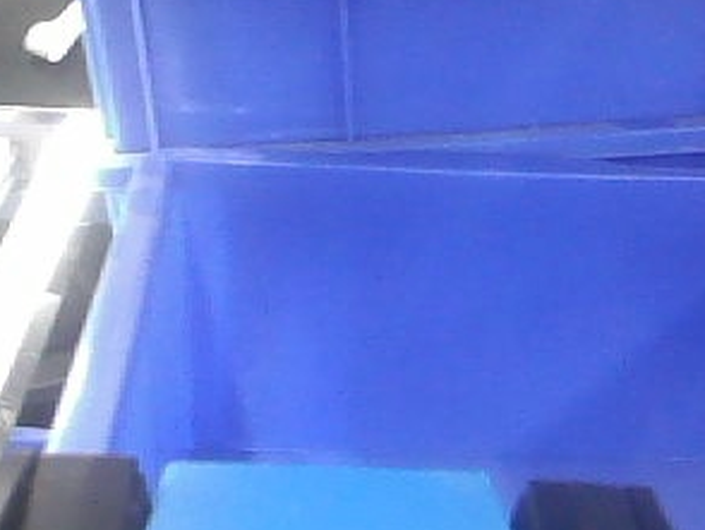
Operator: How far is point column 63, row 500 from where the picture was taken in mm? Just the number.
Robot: 107
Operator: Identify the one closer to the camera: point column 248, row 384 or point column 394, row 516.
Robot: point column 394, row 516
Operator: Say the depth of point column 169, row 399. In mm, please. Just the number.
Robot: 514
